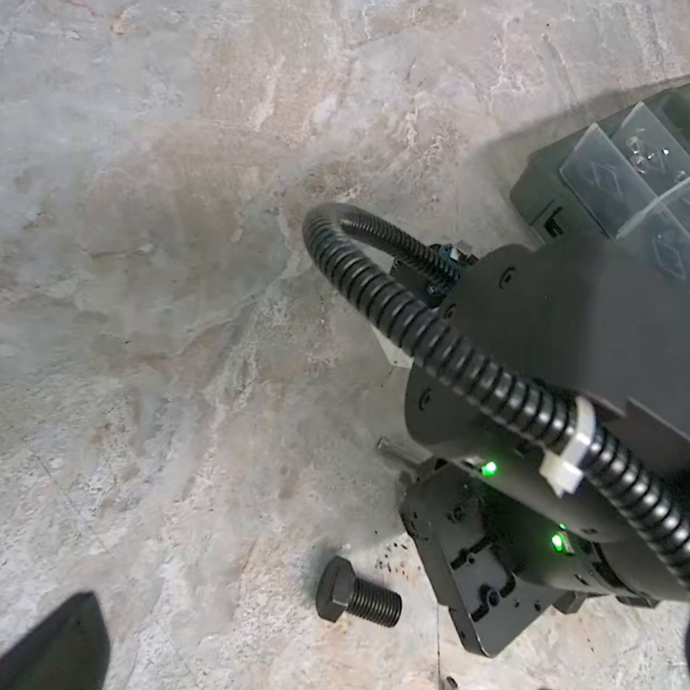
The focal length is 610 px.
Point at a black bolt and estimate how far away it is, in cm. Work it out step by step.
Location: (341, 597)
Opposite edges: (321, 579), (390, 627)
Apparent size = √((390 - 321)² + (627 - 579)²) = 84 px
Actual size ≈ 4.3 cm
Depth = focal length · actual size / apparent size = 610 · 4.3 / 84 = 31.2 cm
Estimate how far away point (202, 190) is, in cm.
39.4
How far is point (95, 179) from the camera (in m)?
0.374
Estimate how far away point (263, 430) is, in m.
0.336
